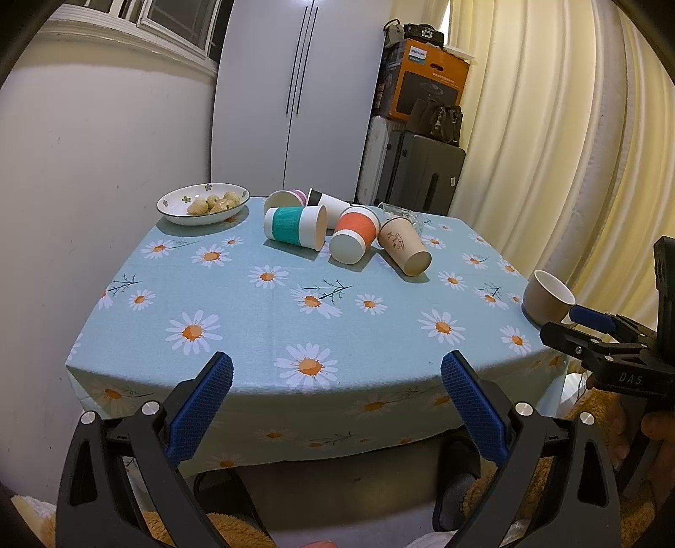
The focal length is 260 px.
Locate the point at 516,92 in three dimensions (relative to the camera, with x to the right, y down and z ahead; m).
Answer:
(0.840, -0.904, 0.767)

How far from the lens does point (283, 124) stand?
4.538ft

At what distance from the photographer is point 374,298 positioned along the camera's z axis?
13.94 inches

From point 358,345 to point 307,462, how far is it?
429mm

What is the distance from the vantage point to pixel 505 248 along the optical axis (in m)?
1.035

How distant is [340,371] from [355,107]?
1667 mm

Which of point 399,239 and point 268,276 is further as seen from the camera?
point 399,239

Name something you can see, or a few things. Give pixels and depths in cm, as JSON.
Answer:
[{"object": "blue daisy cloth", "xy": [270, 312], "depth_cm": 29.9}, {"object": "beige mug", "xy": [547, 296], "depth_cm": 32.5}]

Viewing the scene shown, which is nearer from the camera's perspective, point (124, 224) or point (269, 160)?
point (124, 224)

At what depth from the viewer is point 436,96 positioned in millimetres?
1151

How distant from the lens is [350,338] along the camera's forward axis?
0.287m

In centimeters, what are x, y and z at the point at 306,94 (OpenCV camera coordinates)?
(-20.1, -115.9, 129.1)

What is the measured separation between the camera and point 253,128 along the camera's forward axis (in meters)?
1.356

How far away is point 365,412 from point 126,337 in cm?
28.9

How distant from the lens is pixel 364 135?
152.1 centimetres

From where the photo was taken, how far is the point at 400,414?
297 millimetres

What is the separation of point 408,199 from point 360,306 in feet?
3.741

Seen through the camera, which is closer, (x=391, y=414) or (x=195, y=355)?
(x=195, y=355)
